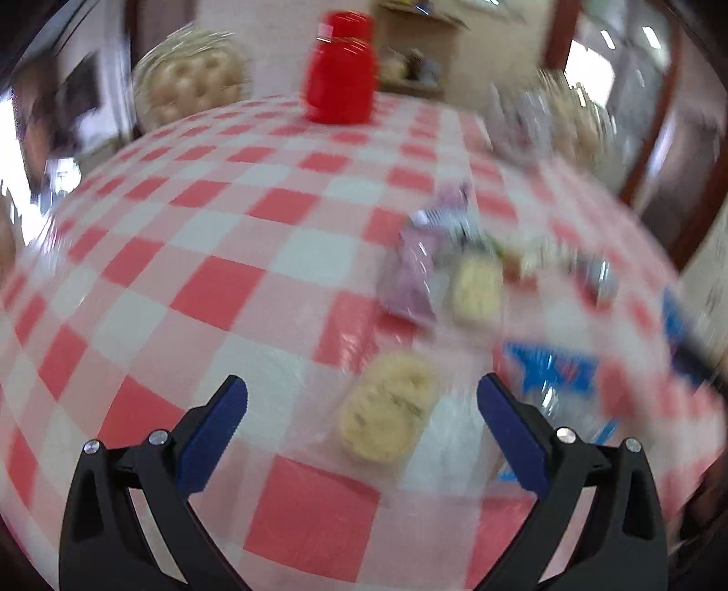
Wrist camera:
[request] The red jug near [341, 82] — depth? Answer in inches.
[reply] 14.8 in, roughly.
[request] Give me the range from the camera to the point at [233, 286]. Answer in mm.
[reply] The point at [233, 286] sits about 183 mm away.
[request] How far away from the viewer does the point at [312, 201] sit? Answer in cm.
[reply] I'd estimate 26.0 cm.
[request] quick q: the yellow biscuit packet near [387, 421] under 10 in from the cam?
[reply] Yes
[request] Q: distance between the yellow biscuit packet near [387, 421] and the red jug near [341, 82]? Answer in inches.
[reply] Best guess: 19.7 in.
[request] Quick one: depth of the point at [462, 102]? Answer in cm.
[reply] Its depth is about 106.0 cm.
